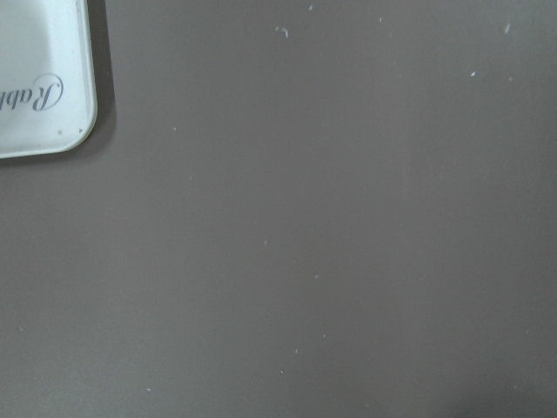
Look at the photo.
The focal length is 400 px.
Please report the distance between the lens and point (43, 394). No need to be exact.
0.33 m.
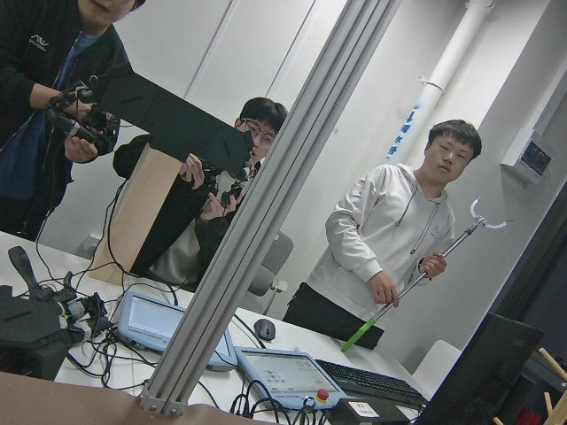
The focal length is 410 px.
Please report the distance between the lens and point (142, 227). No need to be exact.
1.14 m.
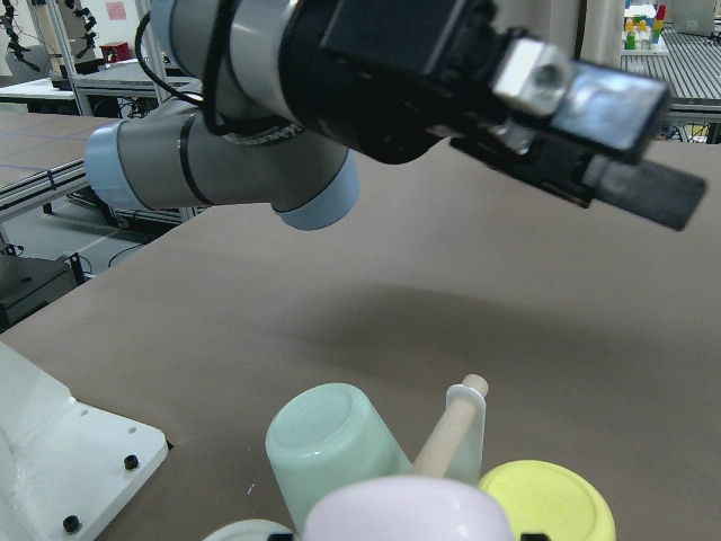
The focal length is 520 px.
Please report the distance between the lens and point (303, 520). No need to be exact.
0.25 m.
